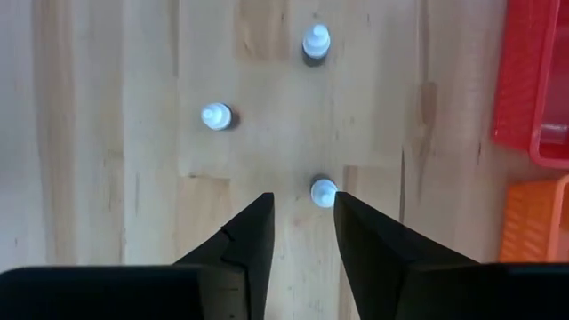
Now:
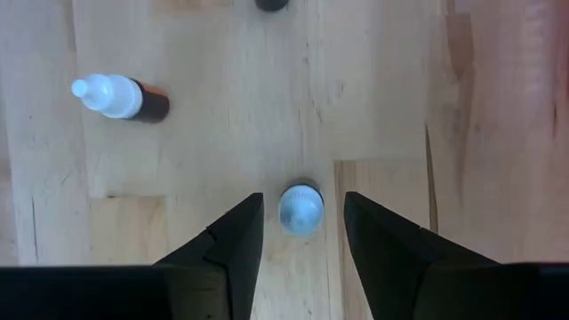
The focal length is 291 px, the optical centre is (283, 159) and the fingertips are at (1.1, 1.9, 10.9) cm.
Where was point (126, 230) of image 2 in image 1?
[201, 200]
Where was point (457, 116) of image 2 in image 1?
[422, 145]
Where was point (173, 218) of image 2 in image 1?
[234, 194]
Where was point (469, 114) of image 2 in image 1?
[429, 145]
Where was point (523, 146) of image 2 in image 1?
[459, 168]
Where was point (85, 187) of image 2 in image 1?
[176, 169]
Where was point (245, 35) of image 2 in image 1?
[295, 80]
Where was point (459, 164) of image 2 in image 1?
[420, 174]
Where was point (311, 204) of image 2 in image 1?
[328, 191]
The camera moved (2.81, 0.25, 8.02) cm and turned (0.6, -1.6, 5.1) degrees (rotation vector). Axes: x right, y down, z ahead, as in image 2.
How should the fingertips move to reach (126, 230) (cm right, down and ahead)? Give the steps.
Same point in image 1: (201, 200)
Lens distortion: small
Corrected for the turn = (201, 200) rotated by (-0.6, 1.6, -5.1) degrees = (214, 210)
Parallax in x = 214 - 126 = 88 px
Pixels from centre = 214 - 283 = -69 px
Depth = (focal length · move right - pixels from centre · move ahead) / parallax = (291 · 2.81 - (-69) · 8.02) / 88 = (817.71 - (-553.38)) / 88 = 1371.09 / 88 = 15.6 cm
Right of the camera = (x - centre x) · depth / focal length = (126 - 283) · 15.6 / 291 = -8.4 cm
Down from the camera = (y - centre y) · depth / focal length = (230 - 159) · 15.6 / 291 = 3.8 cm
From the fingertips = (right, down, depth) - fingertips = (-8.4, 3.8, 15.6) - (1.1, 1.9, 10.9) = (-9.5, 1.9, 4.7) cm
Between the fingers? no
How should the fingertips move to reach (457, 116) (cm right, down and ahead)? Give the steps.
Same point in image 1: (422, 145)
Lens distortion: small
Corrected for the turn = (422, 145) rotated by (-0.6, 1.6, -5.1) degrees = (430, 135)
Parallax in x = 430 - 457 = -27 px
Pixels from centre = 430 - 283 = 147 px
Depth = (focal length · move right - pixels from centre · move ahead) / parallax = (291 · 2.81 - 147 · 8.02) / (-27) = (817.71 - 1178.94) / (-27) = -361.23 / (-27) = 13.4 cm
Right of the camera = (x - centre x) · depth / focal length = (457 - 283) · 13.4 / 291 = 8.0 cm
Down from the camera = (y - centre y) · depth / focal length = (116 - 159) · 13.4 / 291 = -2.0 cm
From the fingertips = (right, down, depth) - fingertips = (8.0, -2.0, 13.4) - (1.1, 1.9, 10.9) = (6.9, -3.9, 2.5) cm
Between the fingers? no
